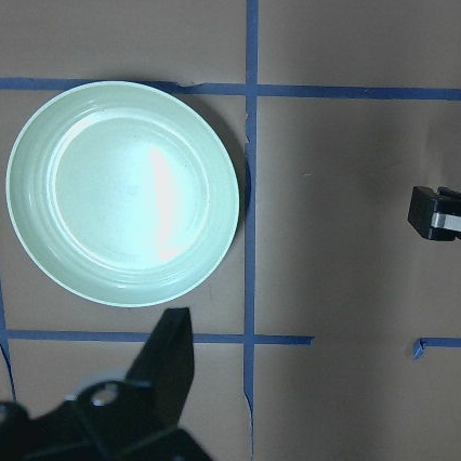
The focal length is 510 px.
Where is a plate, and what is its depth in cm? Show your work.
Position in the image: (70, 191)
Edges: (7, 194), (238, 194)
Apparent span = 238 − 7 = 231 px
Physical span ≈ 19.4 cm
Depth = focal length × physical span ÷ apparent span = 510 × 19.4 ÷ 231 = 42.8 cm
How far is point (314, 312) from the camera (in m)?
0.482
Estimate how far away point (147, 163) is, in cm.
44.0
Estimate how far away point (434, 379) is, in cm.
50.1
